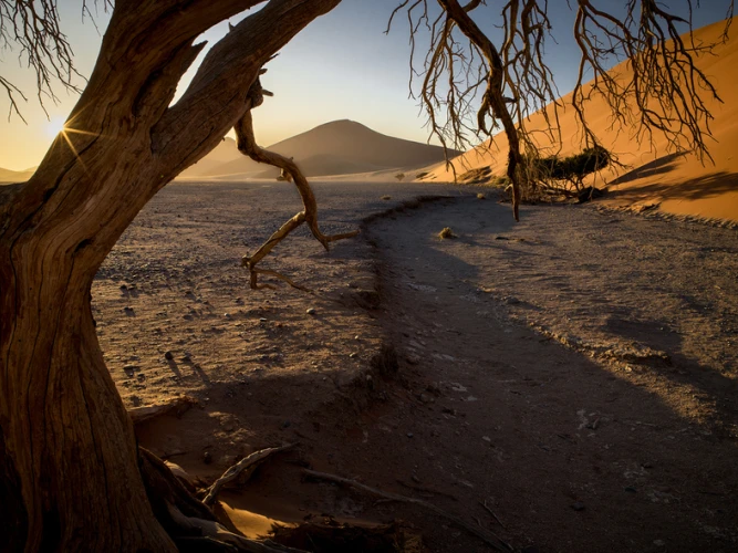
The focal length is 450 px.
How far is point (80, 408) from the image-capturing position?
1.60 meters

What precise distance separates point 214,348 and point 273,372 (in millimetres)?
768

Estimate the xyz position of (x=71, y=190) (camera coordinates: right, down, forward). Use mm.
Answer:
(-966, -278, 1439)

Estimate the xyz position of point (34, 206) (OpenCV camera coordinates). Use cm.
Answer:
(-107, -22, 141)

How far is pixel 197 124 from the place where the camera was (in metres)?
1.65

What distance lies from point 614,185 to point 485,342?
1431 centimetres

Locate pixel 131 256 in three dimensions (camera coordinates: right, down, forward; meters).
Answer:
(-4.00, -0.34, 7.49)

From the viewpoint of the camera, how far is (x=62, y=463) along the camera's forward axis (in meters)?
1.58

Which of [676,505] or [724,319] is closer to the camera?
[676,505]

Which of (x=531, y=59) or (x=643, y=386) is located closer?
(x=531, y=59)

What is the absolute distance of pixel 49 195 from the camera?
4.69 ft

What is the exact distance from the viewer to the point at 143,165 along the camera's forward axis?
1.55 m

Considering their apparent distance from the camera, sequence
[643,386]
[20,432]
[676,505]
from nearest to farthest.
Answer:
[20,432], [676,505], [643,386]

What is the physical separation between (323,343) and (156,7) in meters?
3.34

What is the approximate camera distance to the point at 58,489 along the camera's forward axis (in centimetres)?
158

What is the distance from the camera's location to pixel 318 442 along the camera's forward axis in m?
3.10

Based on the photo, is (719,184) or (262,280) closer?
(262,280)

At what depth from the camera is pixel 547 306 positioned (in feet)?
20.7

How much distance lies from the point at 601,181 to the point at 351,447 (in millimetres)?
17780

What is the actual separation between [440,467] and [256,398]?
4.72 feet

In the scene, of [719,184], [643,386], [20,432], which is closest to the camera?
[20,432]

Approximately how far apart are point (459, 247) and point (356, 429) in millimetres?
7470

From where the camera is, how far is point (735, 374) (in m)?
4.40
